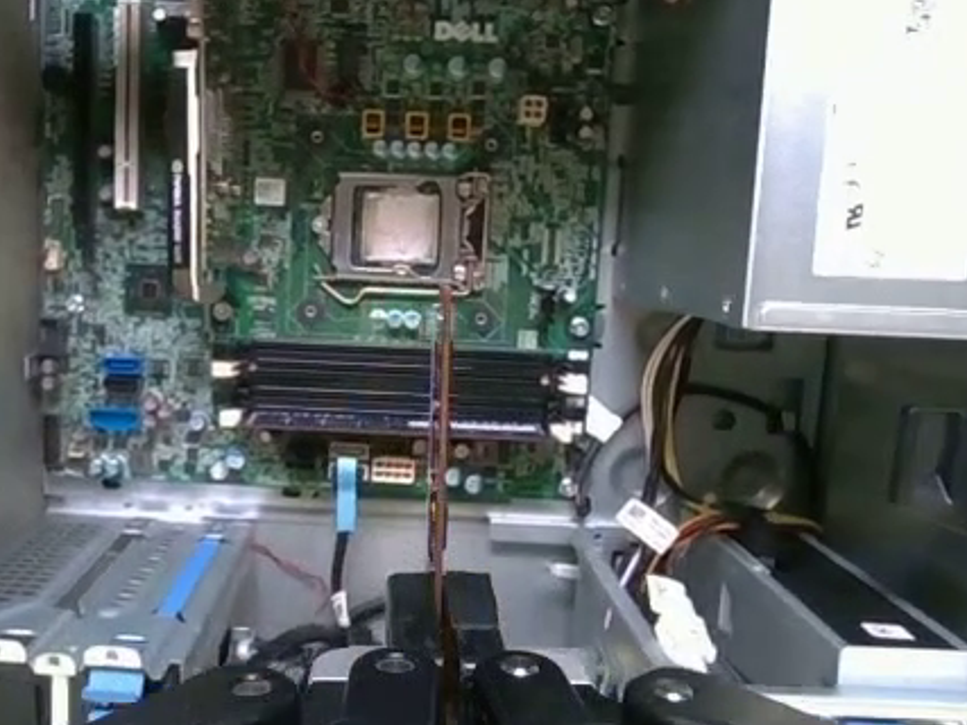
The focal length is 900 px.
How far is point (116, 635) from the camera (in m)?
0.290
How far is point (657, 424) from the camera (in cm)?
39.6
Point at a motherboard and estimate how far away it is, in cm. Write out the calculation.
Location: (300, 152)
Endpoints: (45, 185), (601, 216)
Apparent size = sqrt((601 - 45)^2 + (216 - 185)^2) = 557 px
Actual size ≈ 24.2 cm
Depth = focal length * actual size / apparent size = 900 * 24.2 / 557 = 39.1 cm
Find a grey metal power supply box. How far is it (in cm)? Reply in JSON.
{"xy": [843, 155], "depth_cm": 24.2}
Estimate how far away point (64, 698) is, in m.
0.274
